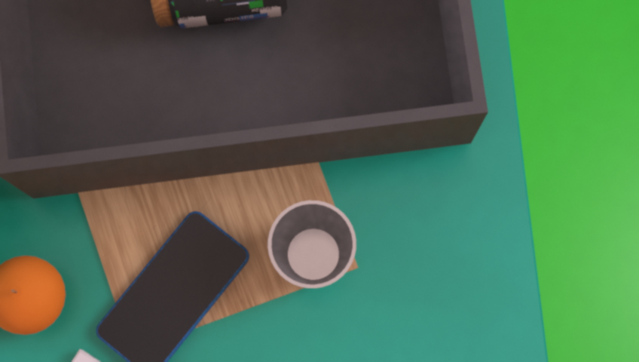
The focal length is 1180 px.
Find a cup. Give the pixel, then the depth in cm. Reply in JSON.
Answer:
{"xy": [312, 243], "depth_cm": 105.0}

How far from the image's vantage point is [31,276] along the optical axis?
99.5 centimetres

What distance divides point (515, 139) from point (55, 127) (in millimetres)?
419

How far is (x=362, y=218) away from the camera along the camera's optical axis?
1060 mm

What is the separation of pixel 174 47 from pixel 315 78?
0.438ft

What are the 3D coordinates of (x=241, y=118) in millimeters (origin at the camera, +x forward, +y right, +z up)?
(1075, -71, 57)

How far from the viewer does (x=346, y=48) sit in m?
1.086

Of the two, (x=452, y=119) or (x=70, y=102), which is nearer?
(x=452, y=119)

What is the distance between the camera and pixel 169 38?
3.574 feet

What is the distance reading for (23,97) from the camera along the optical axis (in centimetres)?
103.3

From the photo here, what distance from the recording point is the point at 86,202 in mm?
1063

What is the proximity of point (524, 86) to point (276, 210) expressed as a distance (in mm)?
1034

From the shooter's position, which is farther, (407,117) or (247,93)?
(247,93)

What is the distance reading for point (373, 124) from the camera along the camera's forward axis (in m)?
0.953

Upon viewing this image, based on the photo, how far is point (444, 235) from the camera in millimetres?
1057

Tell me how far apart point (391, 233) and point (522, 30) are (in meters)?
1.047

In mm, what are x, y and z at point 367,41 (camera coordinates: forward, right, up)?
(1087, 44, 129)

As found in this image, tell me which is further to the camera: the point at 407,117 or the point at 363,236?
the point at 363,236
